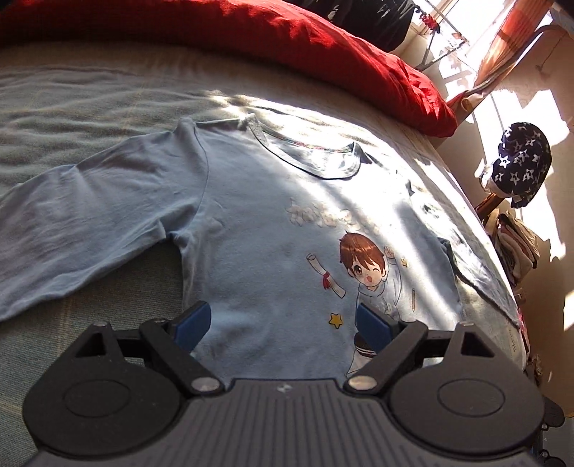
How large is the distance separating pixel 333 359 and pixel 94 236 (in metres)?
0.210

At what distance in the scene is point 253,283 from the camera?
20.5 centimetres

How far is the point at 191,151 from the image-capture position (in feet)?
0.839

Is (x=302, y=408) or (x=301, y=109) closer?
(x=302, y=408)

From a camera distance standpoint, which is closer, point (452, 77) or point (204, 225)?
point (204, 225)

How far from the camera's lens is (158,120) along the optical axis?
0.273 meters

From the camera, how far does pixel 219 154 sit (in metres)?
0.274

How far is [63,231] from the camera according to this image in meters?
0.150

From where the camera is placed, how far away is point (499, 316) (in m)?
0.407

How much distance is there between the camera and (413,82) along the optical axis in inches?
31.25

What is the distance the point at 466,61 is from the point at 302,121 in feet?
7.370

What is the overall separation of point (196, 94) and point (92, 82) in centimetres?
16.9

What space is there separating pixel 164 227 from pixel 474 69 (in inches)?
95.77

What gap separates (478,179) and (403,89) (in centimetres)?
122.3

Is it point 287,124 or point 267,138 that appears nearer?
point 267,138

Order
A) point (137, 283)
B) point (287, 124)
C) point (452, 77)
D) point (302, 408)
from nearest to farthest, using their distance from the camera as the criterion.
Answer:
point (302, 408)
point (137, 283)
point (287, 124)
point (452, 77)

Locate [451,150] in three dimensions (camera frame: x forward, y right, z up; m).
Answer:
(1.647, 1.269, 0.691)

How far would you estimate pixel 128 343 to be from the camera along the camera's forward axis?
0.080m

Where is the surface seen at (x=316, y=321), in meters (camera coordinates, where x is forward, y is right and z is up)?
(0.214, 0.027, -0.065)

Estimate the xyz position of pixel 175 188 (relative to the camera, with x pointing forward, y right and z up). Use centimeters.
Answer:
(22.3, -9.7, 4.9)

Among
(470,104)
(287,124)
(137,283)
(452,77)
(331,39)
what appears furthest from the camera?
(452,77)

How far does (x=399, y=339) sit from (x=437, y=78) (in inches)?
103.26

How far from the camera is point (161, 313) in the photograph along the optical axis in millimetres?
164
